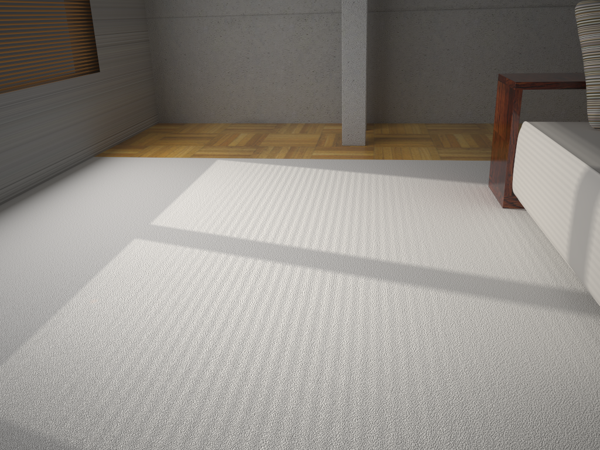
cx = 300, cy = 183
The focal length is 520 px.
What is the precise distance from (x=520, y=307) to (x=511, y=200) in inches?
43.3

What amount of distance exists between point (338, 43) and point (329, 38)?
11 cm

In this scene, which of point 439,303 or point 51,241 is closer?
point 439,303

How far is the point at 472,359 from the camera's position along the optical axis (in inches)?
66.9

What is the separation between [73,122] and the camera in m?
4.03

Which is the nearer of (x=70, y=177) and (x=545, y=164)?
(x=545, y=164)

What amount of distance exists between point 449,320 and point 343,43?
2816 mm

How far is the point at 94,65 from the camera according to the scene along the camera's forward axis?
474cm

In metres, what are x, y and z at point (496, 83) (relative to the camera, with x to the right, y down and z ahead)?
(1.91, -0.97, 5.04)

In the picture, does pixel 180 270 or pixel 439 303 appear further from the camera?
pixel 180 270

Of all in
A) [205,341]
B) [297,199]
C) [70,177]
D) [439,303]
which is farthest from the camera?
[70,177]

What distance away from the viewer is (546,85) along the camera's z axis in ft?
8.95

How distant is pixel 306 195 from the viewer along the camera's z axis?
10.7 feet

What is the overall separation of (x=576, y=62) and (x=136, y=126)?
4267 millimetres

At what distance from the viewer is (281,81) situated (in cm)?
531

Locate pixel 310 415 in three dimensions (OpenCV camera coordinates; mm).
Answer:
(31, 664, 1481)

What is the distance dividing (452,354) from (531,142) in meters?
1.30

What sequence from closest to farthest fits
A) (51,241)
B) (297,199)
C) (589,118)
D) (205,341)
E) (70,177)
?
(205,341), (589,118), (51,241), (297,199), (70,177)

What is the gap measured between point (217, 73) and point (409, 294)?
3.87m

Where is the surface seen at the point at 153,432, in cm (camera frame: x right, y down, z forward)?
(-41, 69, 144)

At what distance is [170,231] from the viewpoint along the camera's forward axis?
2.78m

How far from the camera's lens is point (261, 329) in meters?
1.89

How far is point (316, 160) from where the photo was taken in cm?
404
